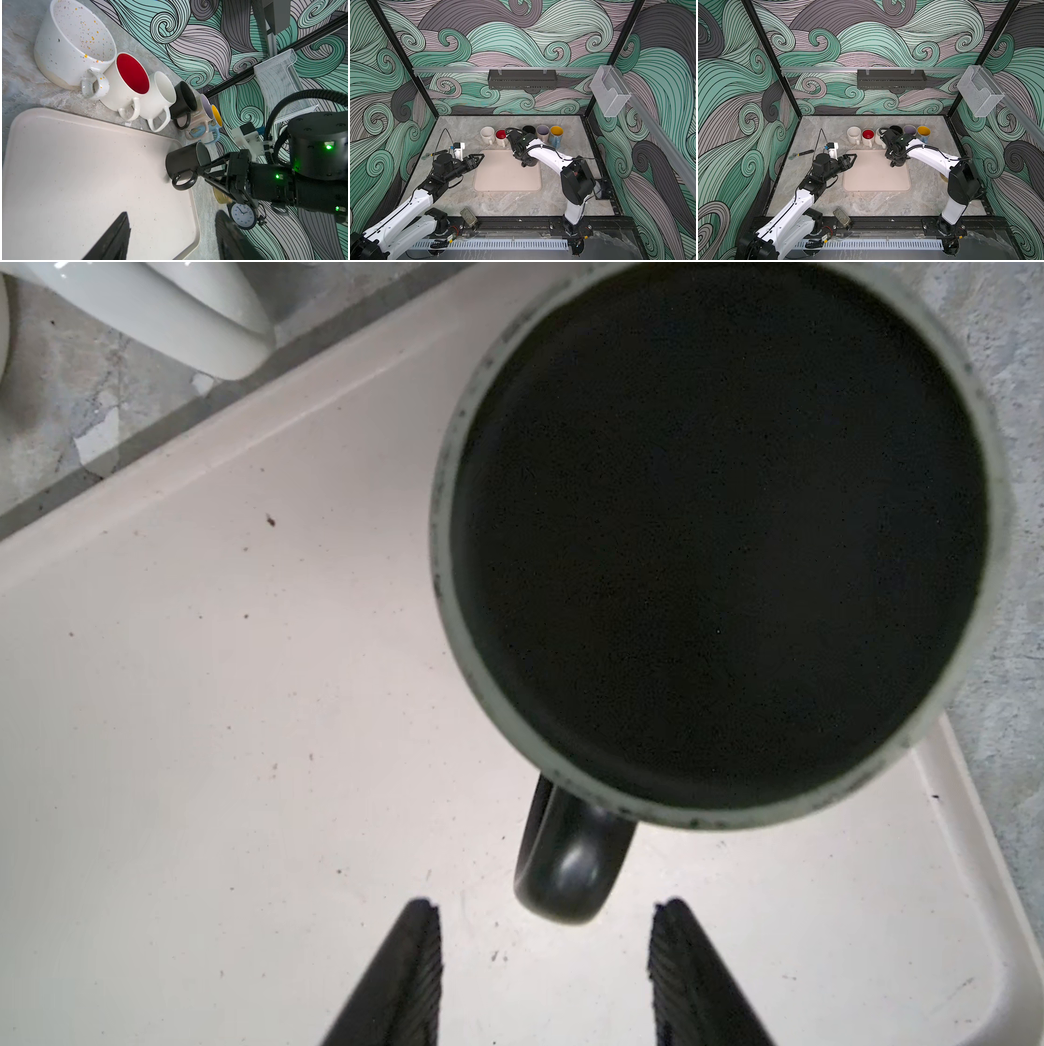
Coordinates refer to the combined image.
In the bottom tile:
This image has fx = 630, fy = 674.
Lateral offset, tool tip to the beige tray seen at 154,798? Looks like 13 cm to the left.
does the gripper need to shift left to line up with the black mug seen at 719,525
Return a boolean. False
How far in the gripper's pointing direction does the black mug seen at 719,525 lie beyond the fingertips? The black mug seen at 719,525 is 2 cm ahead.
